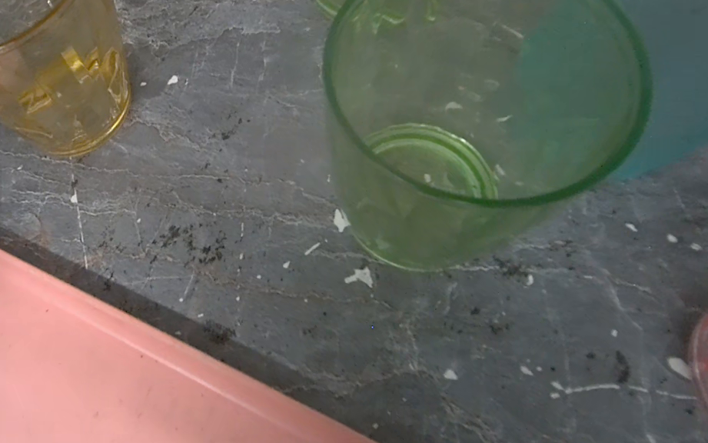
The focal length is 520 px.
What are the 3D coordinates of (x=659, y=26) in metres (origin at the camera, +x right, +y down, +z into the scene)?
(0.078, -0.050, 0.168)

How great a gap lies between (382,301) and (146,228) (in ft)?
0.35

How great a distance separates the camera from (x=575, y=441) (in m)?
0.22

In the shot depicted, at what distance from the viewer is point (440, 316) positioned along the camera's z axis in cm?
22.7

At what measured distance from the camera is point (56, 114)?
0.19m

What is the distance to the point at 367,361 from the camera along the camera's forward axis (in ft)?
0.71

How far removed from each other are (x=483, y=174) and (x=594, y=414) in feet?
0.30

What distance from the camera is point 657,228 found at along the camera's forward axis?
0.25m

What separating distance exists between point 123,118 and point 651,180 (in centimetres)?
23.2

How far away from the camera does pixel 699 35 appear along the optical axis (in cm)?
16.6

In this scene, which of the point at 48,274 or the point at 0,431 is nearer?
the point at 0,431

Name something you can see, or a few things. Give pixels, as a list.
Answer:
- short amber glass (9, 24)

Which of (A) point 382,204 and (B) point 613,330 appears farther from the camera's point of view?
(B) point 613,330

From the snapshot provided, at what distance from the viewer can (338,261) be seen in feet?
0.76

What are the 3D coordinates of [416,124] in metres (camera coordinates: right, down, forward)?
(0.025, -0.042, 0.252)

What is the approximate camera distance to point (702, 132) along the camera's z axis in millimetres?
211

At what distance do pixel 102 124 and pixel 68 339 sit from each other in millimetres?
94

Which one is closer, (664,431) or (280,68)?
(664,431)
